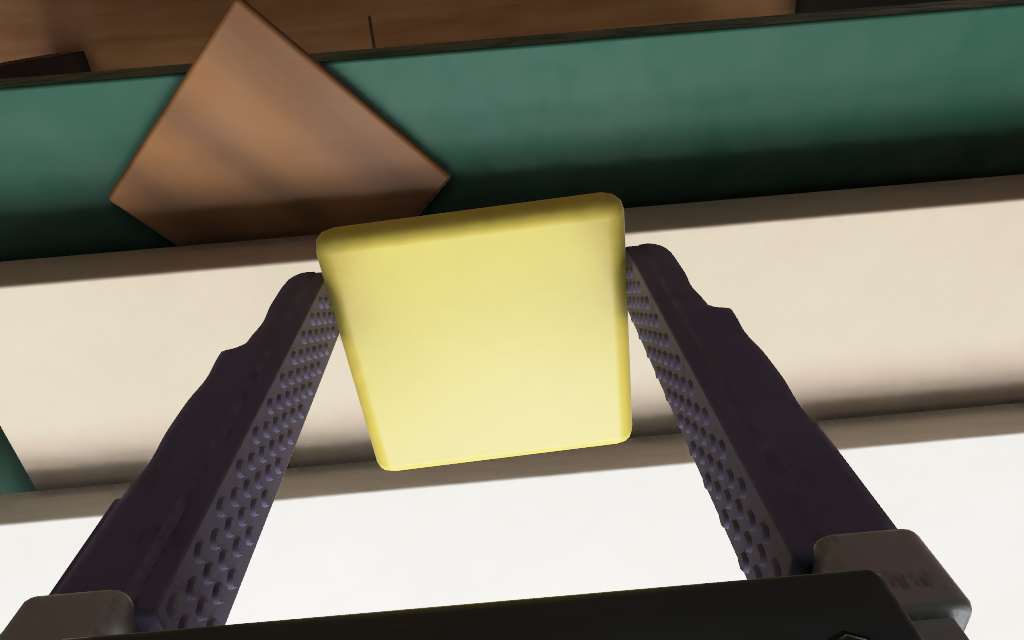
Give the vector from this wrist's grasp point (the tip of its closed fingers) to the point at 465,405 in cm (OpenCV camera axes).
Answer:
(-0.4, 3.2, 0.7)

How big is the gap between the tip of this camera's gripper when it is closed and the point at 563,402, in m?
0.04

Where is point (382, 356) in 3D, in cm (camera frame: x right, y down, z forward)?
(-3.4, 1.0, 16.6)

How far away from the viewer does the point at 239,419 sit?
4.28 inches

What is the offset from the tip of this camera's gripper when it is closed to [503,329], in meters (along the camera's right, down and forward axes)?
(0.006, 0.011, -0.004)

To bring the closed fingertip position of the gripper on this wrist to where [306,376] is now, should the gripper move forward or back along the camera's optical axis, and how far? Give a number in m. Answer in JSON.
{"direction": "back", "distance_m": 0.031}

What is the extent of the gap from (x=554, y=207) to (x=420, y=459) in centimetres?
8.3

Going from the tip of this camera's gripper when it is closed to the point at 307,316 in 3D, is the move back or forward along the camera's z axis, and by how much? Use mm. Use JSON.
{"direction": "back", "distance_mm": 25}

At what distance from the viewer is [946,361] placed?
1.114 ft

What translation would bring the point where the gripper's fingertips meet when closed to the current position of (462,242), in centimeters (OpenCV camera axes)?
(-0.4, -1.0, -1.6)

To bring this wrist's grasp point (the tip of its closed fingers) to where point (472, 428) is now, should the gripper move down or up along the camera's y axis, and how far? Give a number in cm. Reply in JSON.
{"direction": "down", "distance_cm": 3.9}

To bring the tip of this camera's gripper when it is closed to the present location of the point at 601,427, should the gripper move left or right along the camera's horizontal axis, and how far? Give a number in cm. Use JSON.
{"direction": "right", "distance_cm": 3.4}

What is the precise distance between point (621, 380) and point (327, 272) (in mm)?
82

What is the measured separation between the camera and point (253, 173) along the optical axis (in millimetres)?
308

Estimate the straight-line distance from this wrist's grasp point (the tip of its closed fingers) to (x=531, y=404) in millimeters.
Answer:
36

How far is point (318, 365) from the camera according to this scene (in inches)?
5.76

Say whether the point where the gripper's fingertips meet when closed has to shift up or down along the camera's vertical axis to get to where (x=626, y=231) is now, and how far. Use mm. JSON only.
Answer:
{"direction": "up", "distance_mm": 33}

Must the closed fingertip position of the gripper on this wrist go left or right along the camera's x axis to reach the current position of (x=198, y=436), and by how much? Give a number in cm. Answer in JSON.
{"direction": "left", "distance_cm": 4.3}

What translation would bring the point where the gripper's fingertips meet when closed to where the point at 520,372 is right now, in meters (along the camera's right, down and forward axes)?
(0.011, 0.023, 0.003)

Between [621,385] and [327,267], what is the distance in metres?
0.08
